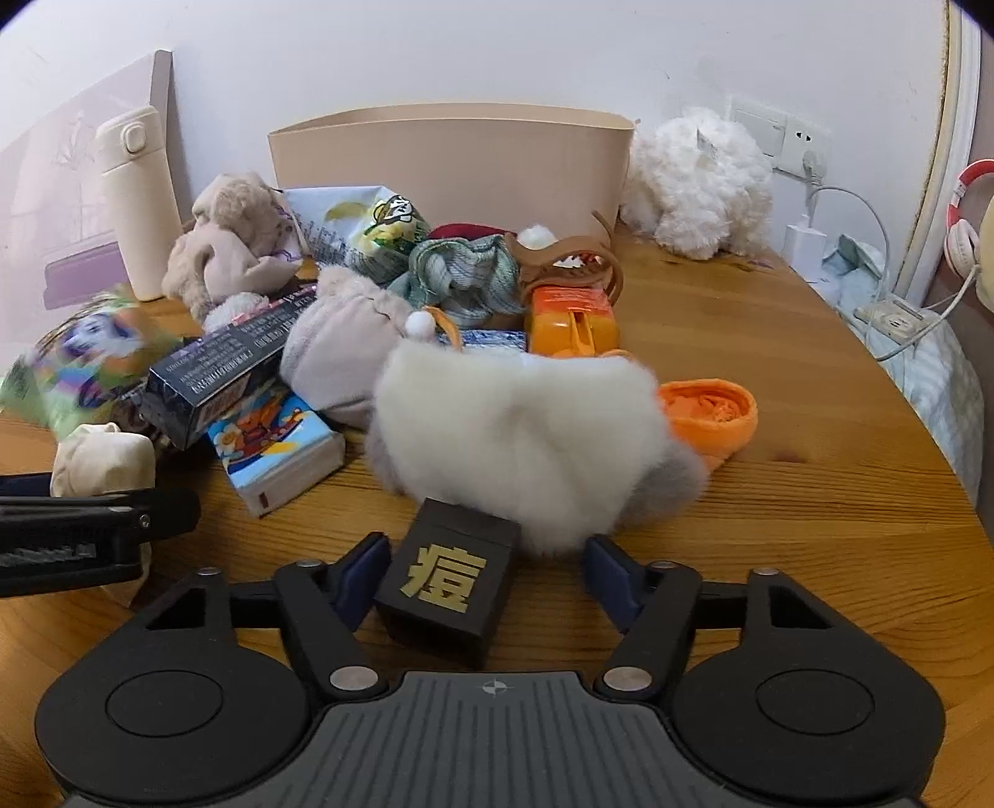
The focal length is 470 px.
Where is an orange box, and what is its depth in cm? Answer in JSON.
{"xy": [567, 321], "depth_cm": 18.2}
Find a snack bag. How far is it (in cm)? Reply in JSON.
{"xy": [101, 335], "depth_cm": 15.9}
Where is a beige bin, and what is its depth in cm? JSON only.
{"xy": [512, 166], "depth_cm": 26.6}
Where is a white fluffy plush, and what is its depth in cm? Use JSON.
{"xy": [699, 189], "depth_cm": 32.5}
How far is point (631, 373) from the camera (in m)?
0.140
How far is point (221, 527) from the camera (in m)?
0.165
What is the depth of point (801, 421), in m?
0.220
